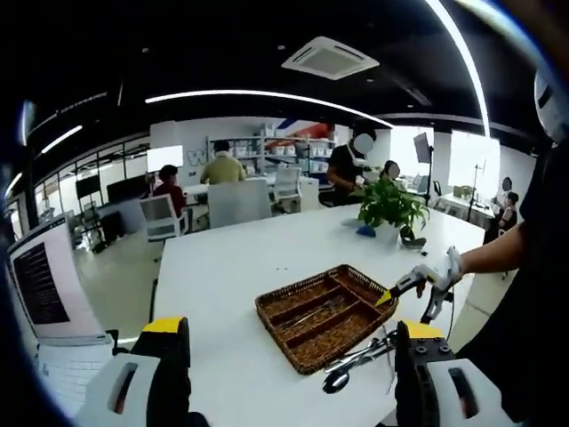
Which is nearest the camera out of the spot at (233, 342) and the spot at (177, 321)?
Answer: The spot at (177, 321).
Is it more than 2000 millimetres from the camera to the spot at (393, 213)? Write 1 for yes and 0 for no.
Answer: 0
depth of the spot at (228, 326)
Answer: ~440 millimetres.
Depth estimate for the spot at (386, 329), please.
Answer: ~424 millimetres.
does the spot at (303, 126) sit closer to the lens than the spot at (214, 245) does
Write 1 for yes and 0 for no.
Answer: 0
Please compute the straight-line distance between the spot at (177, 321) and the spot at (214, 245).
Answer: ~873 millimetres.
